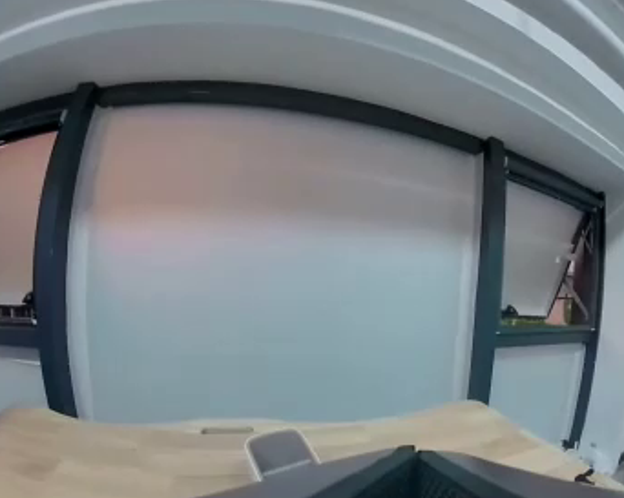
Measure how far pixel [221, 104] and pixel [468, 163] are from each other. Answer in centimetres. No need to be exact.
106 cm or so.
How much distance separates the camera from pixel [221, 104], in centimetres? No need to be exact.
Somewhere near 109 cm.
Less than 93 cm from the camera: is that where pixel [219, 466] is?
yes
